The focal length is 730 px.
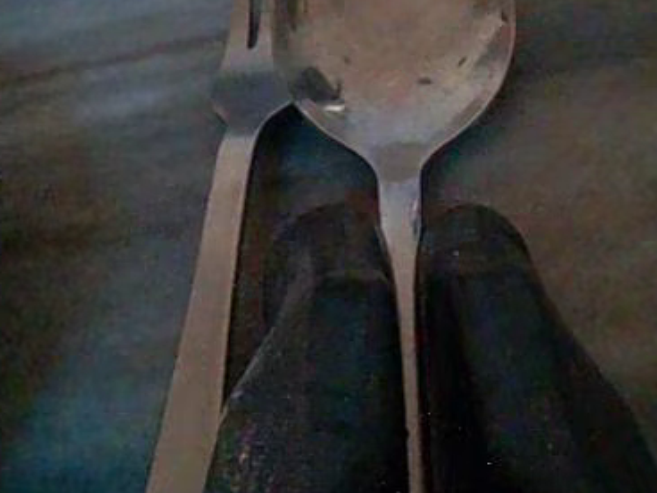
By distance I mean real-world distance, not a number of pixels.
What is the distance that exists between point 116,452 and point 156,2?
102mm

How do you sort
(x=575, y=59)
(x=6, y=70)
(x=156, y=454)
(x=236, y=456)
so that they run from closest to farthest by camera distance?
(x=236, y=456) → (x=156, y=454) → (x=575, y=59) → (x=6, y=70)

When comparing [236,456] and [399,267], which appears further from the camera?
[399,267]

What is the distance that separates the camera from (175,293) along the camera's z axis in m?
0.11

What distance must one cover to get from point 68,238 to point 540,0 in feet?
0.30

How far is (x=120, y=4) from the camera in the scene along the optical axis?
0.16 m

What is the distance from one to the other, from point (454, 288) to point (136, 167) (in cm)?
7.3

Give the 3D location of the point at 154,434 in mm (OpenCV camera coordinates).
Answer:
(-23, 25, 98)

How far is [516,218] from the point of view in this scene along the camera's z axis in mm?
107

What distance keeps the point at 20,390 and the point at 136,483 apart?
0.03m

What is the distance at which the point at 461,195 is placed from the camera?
0.11 meters

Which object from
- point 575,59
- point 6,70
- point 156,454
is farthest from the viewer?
point 6,70

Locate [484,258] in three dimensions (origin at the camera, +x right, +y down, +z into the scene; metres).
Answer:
(0.019, 0.001, 0.085)

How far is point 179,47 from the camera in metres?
0.15

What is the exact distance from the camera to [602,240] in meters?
0.10

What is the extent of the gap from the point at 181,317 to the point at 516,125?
0.06 meters

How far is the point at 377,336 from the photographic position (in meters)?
0.07

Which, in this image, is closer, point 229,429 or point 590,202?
point 229,429

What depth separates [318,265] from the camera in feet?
0.27

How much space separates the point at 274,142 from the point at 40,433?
57mm

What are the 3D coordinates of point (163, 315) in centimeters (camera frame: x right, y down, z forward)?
(-2.5, 1.0, 11.0)

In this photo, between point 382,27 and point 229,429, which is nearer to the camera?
point 229,429

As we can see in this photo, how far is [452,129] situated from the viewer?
0.387ft
